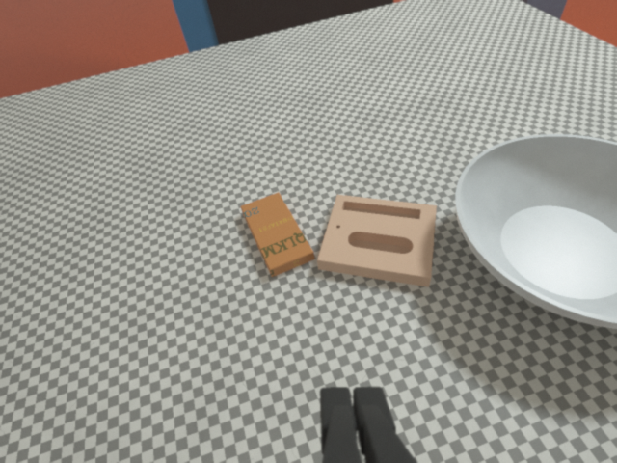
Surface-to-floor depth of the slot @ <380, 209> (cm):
0.9
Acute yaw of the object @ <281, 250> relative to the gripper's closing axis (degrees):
67
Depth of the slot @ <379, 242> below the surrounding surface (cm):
1.4
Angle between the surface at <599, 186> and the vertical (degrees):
50
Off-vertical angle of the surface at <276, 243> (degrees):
90
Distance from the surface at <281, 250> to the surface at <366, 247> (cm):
8.6
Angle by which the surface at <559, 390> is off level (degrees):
0
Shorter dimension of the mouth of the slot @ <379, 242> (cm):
2.0
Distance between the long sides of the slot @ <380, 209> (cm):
1.3
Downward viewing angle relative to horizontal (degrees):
49
